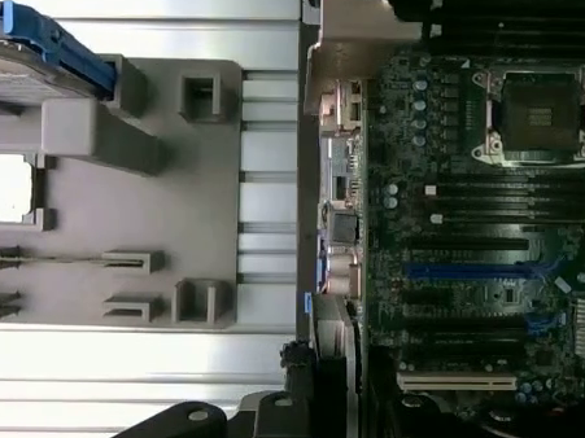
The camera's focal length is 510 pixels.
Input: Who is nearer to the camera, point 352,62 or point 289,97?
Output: Pretty sure it's point 352,62.
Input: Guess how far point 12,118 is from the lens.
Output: Around 39 centimetres.
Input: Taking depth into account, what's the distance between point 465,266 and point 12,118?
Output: About 36 centimetres.
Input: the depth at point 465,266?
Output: Its depth is about 38 centimetres.
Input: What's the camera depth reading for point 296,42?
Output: The camera is 39 centimetres from point 296,42.
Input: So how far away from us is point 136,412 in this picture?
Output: I'd say 40 centimetres.
